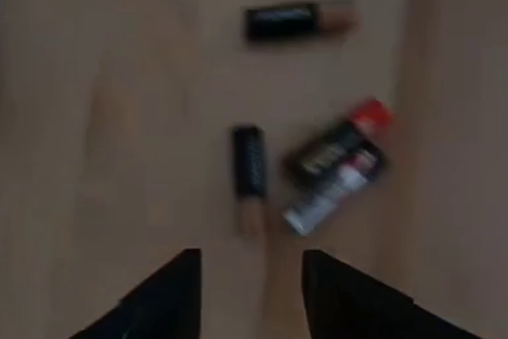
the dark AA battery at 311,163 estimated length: 5 centimeters
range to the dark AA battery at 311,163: 18 centimeters
